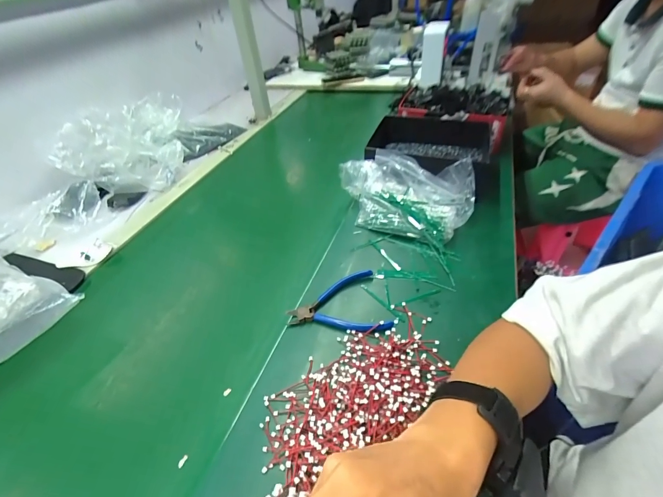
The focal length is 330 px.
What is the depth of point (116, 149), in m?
0.774
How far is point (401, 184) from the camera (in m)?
0.540
